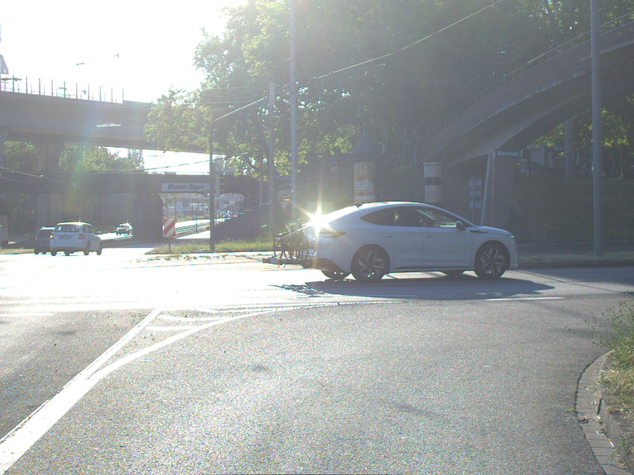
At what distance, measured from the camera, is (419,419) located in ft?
32.8

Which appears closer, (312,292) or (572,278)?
(312,292)

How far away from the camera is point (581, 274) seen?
2950 cm

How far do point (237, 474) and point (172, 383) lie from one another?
4.03m

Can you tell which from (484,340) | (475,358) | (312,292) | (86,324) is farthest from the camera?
(312,292)

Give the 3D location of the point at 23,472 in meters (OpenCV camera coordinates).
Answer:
(-1.70, 1.35, 7.86)

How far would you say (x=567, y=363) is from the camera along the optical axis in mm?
13801

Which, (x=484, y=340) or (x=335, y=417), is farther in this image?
(x=484, y=340)

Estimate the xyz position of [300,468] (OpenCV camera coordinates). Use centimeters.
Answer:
(-10, 138, 816)

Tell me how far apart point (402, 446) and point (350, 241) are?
17.9m

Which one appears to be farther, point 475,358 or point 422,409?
point 475,358

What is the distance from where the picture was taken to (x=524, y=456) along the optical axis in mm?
8646

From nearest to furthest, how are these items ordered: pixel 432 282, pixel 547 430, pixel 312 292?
pixel 547 430, pixel 312 292, pixel 432 282

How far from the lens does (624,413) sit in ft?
31.3

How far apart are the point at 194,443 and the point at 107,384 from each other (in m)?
3.19

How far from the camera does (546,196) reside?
75775 millimetres

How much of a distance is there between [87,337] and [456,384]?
5.75 metres

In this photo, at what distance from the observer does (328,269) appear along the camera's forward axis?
1050 inches

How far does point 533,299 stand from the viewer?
22.7 metres

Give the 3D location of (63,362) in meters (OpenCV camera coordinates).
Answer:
(-2.53, 1.24, 13.52)

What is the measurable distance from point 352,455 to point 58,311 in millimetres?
12195

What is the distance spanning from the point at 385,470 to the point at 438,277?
823 inches

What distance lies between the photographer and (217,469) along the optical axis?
26.2 ft
